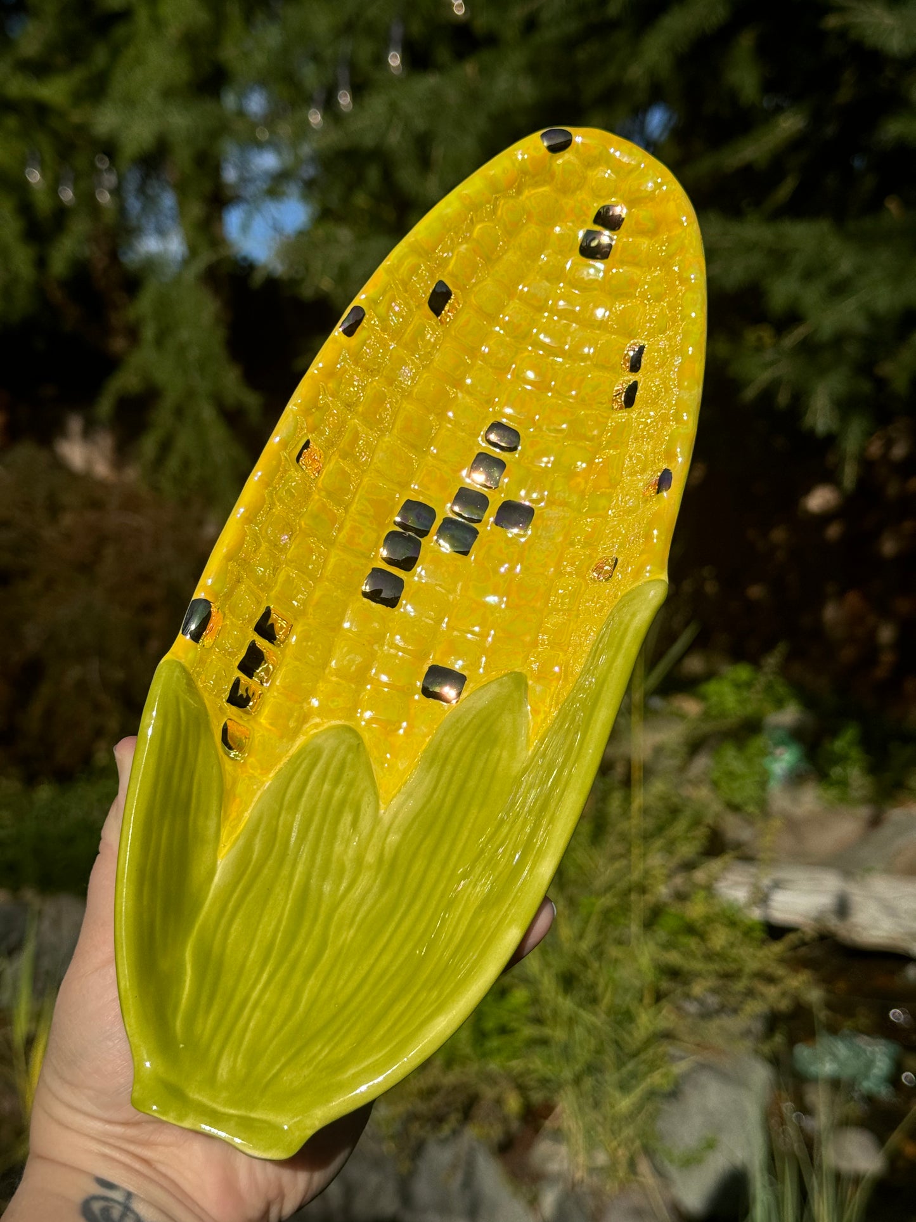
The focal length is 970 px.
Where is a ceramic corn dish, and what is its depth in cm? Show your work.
Position in the image: (409, 649)
Edges: (212, 1125), (622, 143)
Size in the image = sqrt((622 - 212)^2 + (1125 - 143)^2) = 1064 px
Physical size: about 23.5 cm
Depth = focal length * physical size / size in the image = 970 * 23.5 / 1064 = 21.4 cm
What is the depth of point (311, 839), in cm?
20.7
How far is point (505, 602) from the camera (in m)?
0.232
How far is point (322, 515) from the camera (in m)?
0.220
